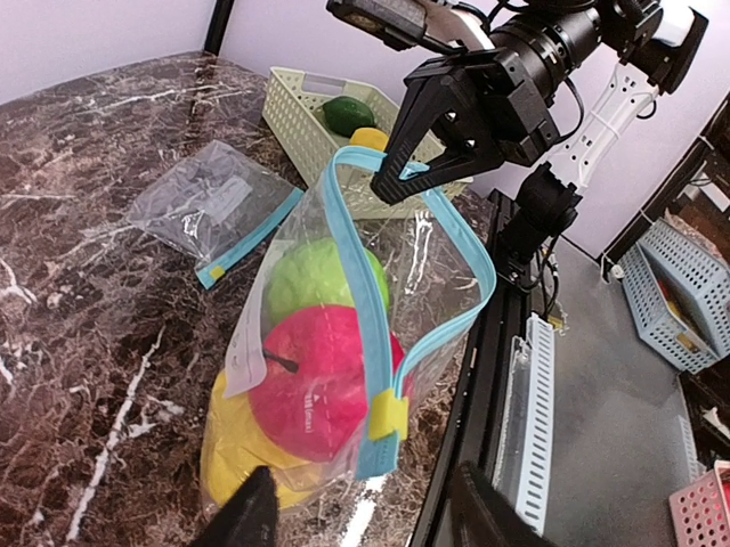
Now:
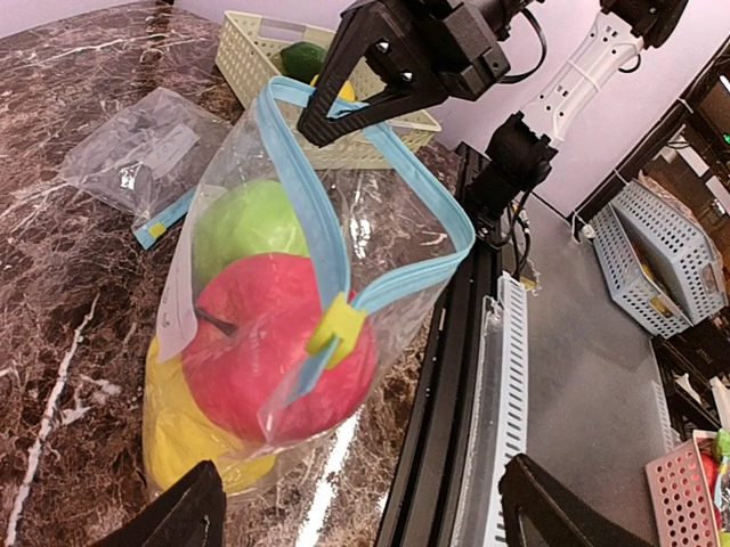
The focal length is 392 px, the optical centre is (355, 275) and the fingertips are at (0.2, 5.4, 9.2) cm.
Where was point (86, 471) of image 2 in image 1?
[148, 478]
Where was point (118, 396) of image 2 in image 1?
[181, 415]
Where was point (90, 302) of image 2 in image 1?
[156, 333]
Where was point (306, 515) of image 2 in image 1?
[344, 527]
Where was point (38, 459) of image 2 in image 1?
[104, 466]
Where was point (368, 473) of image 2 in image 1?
[402, 492]
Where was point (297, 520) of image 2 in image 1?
[336, 530]
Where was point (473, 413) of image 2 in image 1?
[500, 442]
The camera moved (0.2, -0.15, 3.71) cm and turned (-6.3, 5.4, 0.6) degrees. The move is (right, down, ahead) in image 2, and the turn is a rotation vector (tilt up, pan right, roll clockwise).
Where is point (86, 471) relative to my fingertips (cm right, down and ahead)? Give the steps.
Same point in image 1: (148, 478)
Lens distortion: too large to triangulate
Depth by eye ~ 16.3 cm
Right of the camera ~ -15.0 cm
Down from the camera ~ 10.9 cm
Offset = (right, down, depth) - fingertips = (-15.0, 10.9, 16.3) - (0.2, 5.4, 9.2) = (-15.2, 5.5, 7.1) cm
Between the fingers? no
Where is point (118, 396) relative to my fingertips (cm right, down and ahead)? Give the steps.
Same point in image 1: (181, 415)
Lens distortion: too large to triangulate
Depth by eye ~ 19.9 cm
Right of the camera ~ -14.3 cm
Down from the camera ~ 7.3 cm
Offset = (right, down, depth) - fingertips = (-14.3, 7.3, 19.9) - (0.2, 5.4, 9.2) = (-14.5, 1.9, 10.7) cm
Between the fingers? no
